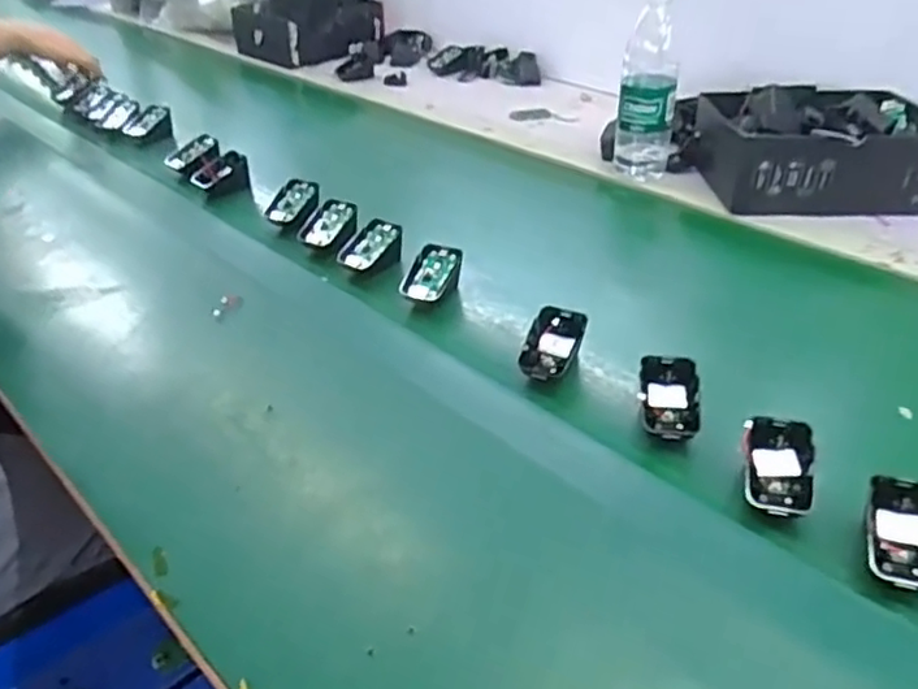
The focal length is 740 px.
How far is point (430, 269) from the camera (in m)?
0.71
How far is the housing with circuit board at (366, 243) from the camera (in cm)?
78.7
